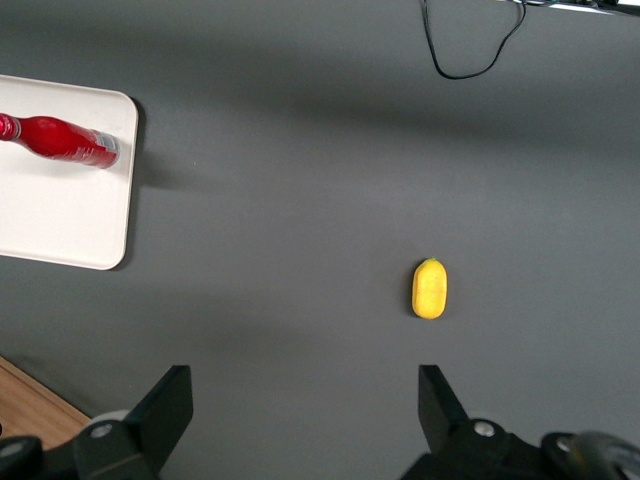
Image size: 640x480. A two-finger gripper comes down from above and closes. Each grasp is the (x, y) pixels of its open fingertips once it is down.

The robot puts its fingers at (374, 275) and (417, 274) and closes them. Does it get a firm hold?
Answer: No

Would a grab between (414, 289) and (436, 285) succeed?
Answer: No

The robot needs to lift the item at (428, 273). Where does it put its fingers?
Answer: [[404, 286], [447, 286]]

